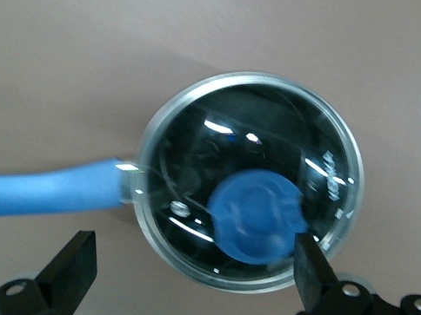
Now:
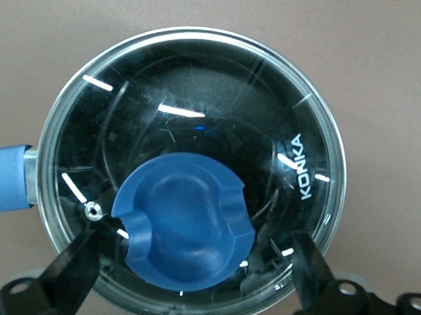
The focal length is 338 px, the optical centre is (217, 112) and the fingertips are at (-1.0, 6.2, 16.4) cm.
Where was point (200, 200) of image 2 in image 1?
[267, 202]
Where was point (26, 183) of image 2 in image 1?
[120, 187]
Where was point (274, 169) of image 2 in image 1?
[311, 177]
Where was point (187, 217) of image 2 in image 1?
[257, 214]
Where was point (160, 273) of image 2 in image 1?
[242, 252]
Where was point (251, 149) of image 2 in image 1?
[296, 163]
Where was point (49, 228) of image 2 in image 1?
[144, 222]
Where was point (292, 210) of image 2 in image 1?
[324, 205]
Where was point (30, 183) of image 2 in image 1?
[124, 188]
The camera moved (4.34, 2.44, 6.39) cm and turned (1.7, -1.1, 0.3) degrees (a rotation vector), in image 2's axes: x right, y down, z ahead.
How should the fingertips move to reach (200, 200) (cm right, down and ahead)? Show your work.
In image 1: (267, 202)
Lens distortion: small
Without the rotation = (267, 202) rotated by (-1.7, 1.1, -0.3) degrees = (275, 213)
Disparity in x = 275 − 200 = 75 px
Pixels from centre = 275 − 217 = 58 px
Depth = (focal length × move right − pixels from centre × move ahead) / disparity = (338 × 4.34 − 58 × 6.39) / 75 = (1466.92 − 370.62) / 75 = 1096.3 / 75 = 14.6 cm
Right of the camera = (x − centre x) × depth / focal length = (200 − 217) × 14.6 / 338 = -0.7 cm
Down from the camera = (y − centre y) × depth / focal length = (200 − 112) × 14.6 / 338 = 3.8 cm
Offset = (right, down, depth) − fingertips = (-0.7, 3.8, 14.6) − (-1.0, 6.2, 16.4) = (0.3, -2.4, -1.8) cm
Between the fingers? no
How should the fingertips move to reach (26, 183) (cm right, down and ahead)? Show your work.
In image 1: (120, 187)
Lens distortion: small
Without the rotation = (120, 187) rotated by (-1.7, 1.1, -0.3) degrees = (127, 198)
Disparity in x = 127 − 26 = 101 px
Pixels from centre = 127 − 217 = -90 px
Depth = (focal length × move right − pixels from centre × move ahead) / disparity = (338 × 4.34 − (-90) × 6.39) / 101 = (1466.92 − (-575.1)) / 101 = 2042.02 / 101 = 20.2 cm
Right of the camera = (x − centre x) × depth / focal length = (26 − 217) × 20.2 / 338 = -11.4 cm
Down from the camera = (y − centre y) × depth / focal length = (183 − 112) × 20.2 / 338 = 4.2 cm
Offset = (right, down, depth) − fingertips = (-11.4, 4.2, 20.2) − (-1.0, 6.2, 16.4) = (-10.4, -2.0, 3.8) cm
Between the fingers? no
